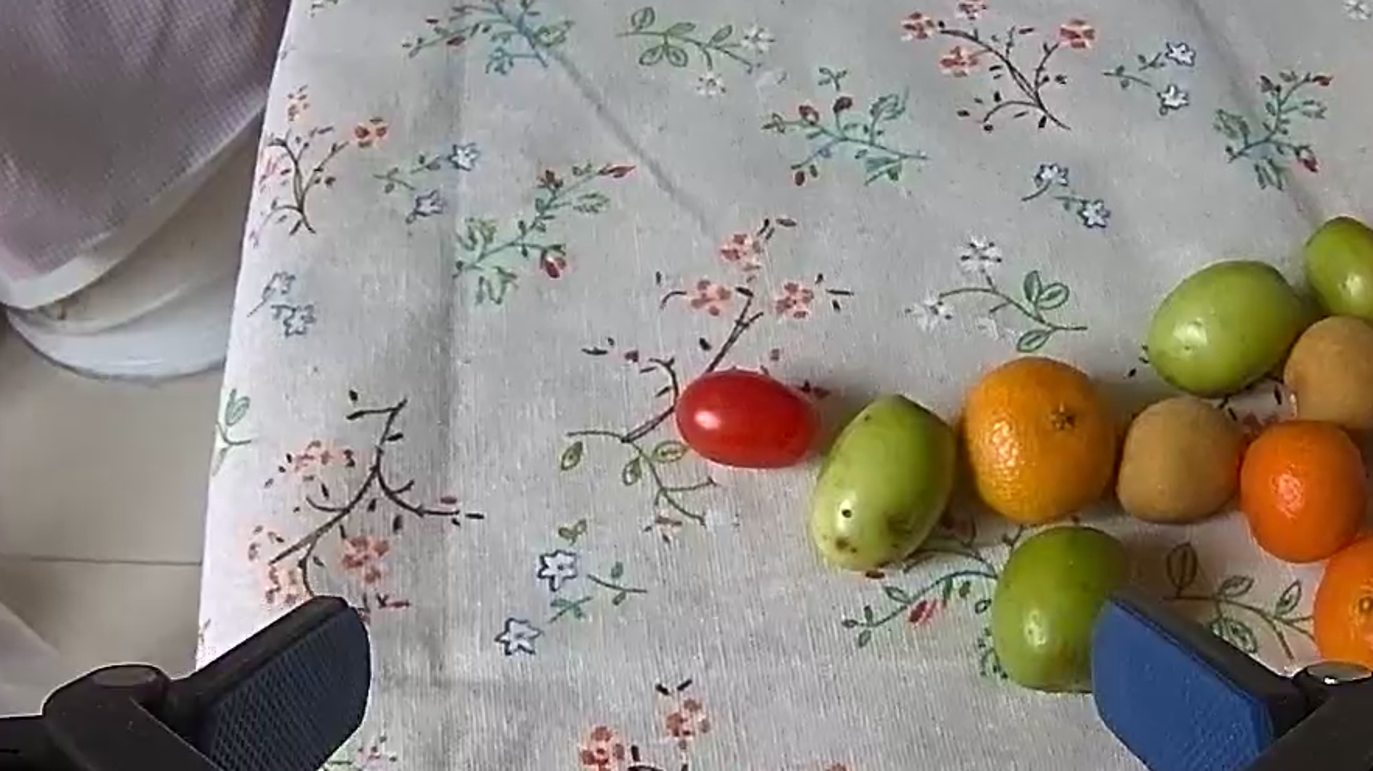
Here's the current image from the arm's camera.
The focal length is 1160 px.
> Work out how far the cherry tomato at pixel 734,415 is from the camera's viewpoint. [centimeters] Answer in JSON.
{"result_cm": 24.3}
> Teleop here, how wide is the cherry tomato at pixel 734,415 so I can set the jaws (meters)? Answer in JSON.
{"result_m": 0.020}
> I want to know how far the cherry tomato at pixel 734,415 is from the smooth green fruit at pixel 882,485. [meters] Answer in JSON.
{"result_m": 0.037}
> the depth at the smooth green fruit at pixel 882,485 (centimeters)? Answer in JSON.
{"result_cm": 22.4}
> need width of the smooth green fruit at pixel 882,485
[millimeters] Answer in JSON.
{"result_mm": 26}
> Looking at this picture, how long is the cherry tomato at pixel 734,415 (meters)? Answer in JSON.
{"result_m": 0.029}
